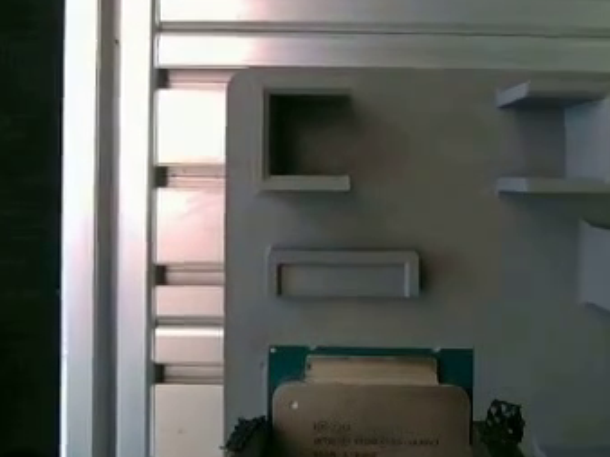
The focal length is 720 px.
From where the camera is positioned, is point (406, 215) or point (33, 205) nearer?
point (406, 215)

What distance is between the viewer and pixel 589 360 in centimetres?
28.8

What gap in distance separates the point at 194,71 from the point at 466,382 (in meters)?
0.18

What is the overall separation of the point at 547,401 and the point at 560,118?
0.11 m

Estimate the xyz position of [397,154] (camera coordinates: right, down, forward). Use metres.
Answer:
(0.037, -0.030, 0.282)

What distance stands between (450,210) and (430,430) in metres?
0.14

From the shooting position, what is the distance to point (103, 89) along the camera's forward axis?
0.949 ft

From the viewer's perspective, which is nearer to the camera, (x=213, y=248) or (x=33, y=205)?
(x=213, y=248)

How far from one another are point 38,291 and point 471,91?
998mm

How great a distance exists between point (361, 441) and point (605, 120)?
0.494ft

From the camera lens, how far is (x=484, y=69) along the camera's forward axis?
28.3 cm

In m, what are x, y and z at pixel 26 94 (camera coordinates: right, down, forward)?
(-0.438, -0.210, 1.119)

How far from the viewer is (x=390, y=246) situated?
28.5 cm

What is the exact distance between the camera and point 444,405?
0.511ft

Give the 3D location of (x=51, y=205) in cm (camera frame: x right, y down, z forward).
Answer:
(-39.6, -3.8, 113.0)

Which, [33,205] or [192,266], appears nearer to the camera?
[192,266]

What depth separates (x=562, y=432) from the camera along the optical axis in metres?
0.29

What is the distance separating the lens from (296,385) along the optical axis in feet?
0.51

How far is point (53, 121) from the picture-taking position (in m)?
1.12

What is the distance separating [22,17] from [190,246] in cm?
97.0

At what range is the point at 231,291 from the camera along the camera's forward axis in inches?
11.29
